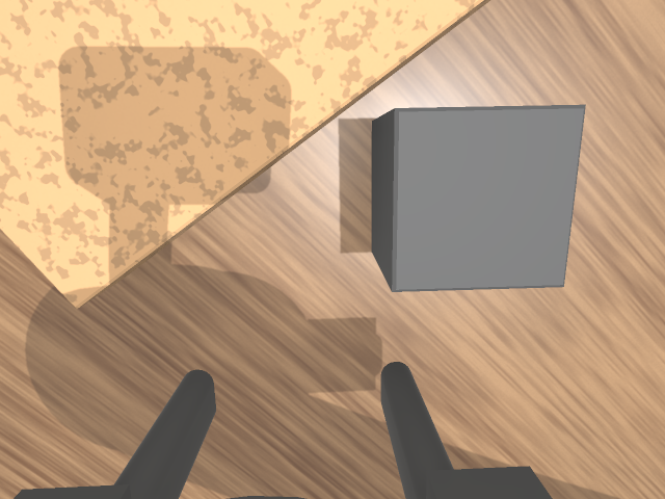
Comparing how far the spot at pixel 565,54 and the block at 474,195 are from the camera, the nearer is the block at 474,195.
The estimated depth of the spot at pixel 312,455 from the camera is 17.0 cm.
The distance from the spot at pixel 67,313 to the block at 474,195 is 14.8 cm.
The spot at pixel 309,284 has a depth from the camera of 15.2 cm.
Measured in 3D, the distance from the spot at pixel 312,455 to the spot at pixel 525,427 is 8.9 cm.
